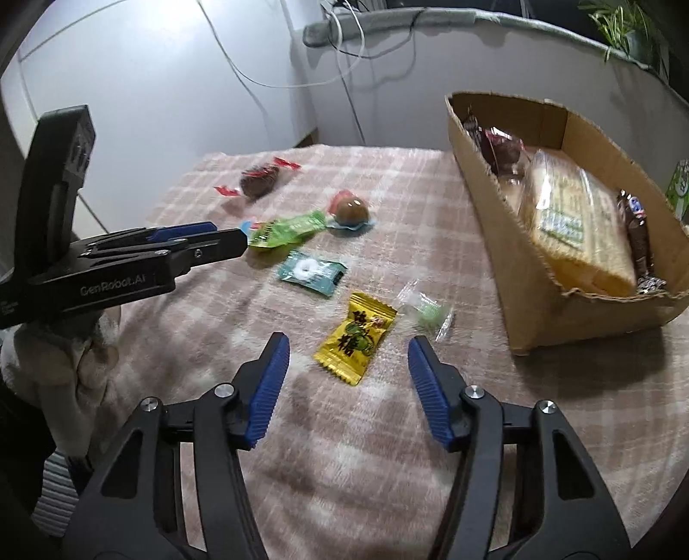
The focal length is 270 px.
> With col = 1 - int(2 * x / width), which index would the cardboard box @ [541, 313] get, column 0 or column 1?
column 0
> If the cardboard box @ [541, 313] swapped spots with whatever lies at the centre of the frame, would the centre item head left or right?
right
